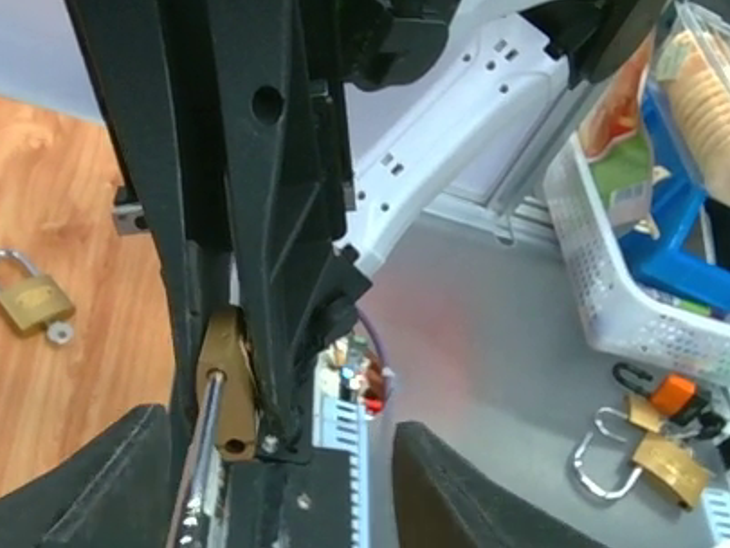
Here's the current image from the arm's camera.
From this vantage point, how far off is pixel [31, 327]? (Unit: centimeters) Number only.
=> 56.5
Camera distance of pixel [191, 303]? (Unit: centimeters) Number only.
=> 19.0
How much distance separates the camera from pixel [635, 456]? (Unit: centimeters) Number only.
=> 72.7
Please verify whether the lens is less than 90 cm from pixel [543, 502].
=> yep
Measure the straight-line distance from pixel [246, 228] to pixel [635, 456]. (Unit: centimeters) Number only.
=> 62.8
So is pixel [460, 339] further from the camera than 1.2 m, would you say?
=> nope
